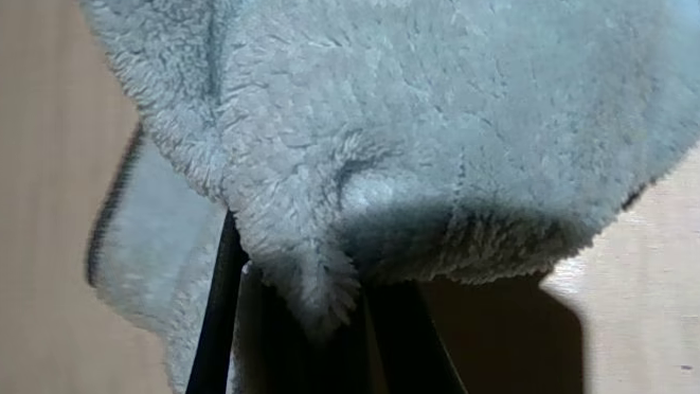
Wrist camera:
How far off is pixel 28,321 from whoever took this picture? Give it in cm. 20.8
Let me know the depth of pixel 37,59. Give it in cm. 21.7
Not the pixel distance, the real one: how far is pixel 81,99 from pixel 544,358? Give it in cm. 15.6
please estimate depth for pixel 81,99
Give it in cm. 21.3
distance from camera to pixel 631,346? Give it in cm. 18.2
What's the depth of pixel 640,234 in this frame? Give it in cm. 18.4
From the camera's point of view, is pixel 468,356 more than 40 cm away? Answer yes or no. no
In this picture, how far from the camera is pixel 544,358? Give it in cm. 18.4
